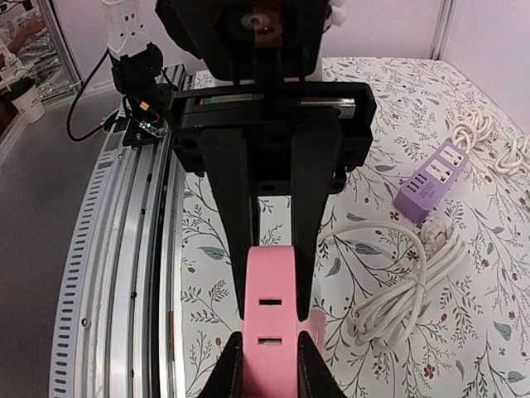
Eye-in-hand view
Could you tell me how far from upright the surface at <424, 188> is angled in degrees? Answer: 89 degrees
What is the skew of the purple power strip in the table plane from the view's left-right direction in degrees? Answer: 38 degrees
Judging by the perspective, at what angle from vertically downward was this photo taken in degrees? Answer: 38 degrees
